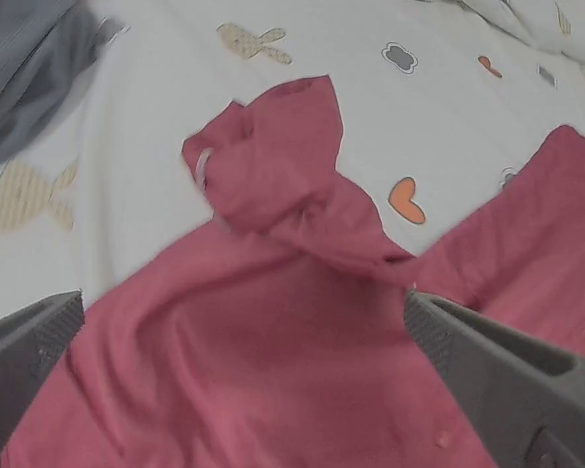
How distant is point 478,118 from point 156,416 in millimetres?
408

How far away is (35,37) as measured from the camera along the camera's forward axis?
0.175 m

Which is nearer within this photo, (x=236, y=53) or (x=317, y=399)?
(x=317, y=399)

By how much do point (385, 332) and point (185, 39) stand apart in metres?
0.307

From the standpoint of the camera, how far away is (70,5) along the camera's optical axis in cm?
19.9

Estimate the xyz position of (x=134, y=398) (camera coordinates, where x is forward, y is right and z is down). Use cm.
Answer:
(18.0, -8.3, 9.7)

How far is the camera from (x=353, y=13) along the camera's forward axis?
1.220ft

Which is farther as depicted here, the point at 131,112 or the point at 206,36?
the point at 206,36

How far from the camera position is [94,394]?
171mm

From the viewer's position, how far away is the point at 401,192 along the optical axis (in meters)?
0.303

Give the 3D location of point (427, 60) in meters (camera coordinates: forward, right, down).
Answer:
(0.373, 0.172, -0.199)

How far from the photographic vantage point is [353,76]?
13.13 inches

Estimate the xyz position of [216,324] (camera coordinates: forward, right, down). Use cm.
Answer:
(20.8, -4.4, 5.6)

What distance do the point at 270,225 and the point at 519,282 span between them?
0.639 feet

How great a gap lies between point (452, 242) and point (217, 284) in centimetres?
18.7

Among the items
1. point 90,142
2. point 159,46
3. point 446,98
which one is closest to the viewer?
point 90,142

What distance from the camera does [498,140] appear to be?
357mm

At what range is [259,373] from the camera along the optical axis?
0.206 m

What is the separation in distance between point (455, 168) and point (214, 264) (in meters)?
0.252

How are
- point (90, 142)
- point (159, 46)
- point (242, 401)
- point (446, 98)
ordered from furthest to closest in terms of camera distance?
point (446, 98), point (159, 46), point (90, 142), point (242, 401)

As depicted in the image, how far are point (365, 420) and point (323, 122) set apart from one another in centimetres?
18.7

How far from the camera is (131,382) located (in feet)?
0.594
